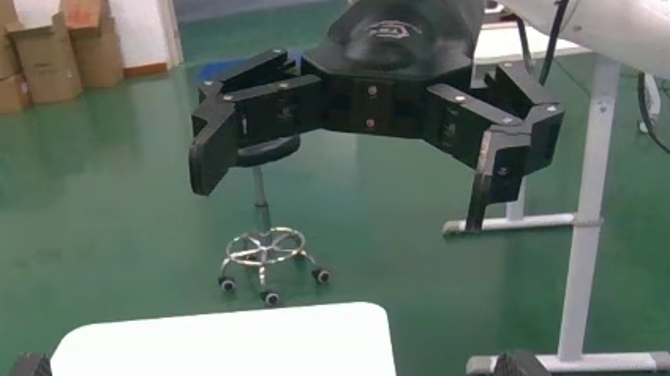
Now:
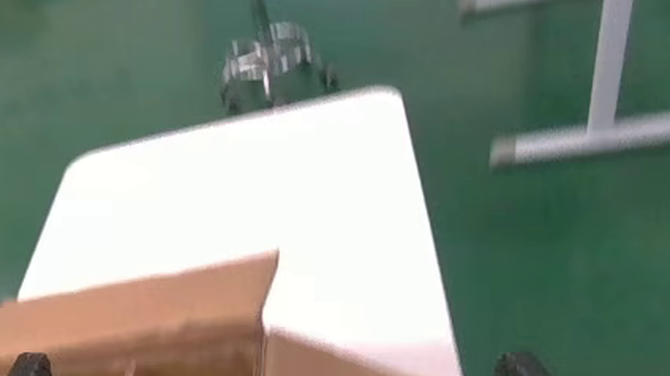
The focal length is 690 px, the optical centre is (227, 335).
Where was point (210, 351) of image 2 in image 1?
out of view
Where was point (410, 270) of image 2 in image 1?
out of view
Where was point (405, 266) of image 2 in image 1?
out of view
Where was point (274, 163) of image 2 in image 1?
[262, 358]
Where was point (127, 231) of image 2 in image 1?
out of view
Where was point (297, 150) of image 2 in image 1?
[285, 349]
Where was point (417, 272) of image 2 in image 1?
out of view
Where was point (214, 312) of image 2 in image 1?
out of view
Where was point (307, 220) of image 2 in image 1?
out of view
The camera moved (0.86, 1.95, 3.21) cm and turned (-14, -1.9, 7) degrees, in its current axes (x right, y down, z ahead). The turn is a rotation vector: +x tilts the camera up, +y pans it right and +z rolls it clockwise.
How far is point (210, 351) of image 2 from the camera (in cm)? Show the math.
Match in image 1: out of view, so can't triangulate
Depth ≈ 43.6 cm
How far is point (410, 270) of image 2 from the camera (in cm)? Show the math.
Match in image 1: out of view, so can't triangulate
Depth ≈ 77.3 cm
